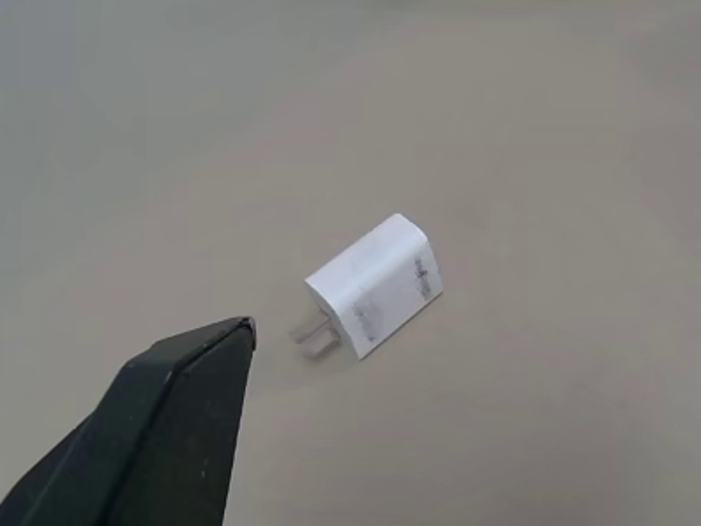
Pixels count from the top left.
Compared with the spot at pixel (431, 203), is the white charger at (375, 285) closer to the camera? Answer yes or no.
yes
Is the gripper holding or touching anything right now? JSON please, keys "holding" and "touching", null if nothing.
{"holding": null, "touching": null}
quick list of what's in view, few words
white plug-in charger, dark gripper finger, plain beige-grey surface
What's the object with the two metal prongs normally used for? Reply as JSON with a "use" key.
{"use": "plugging into a wall outlet to power or charge devices"}
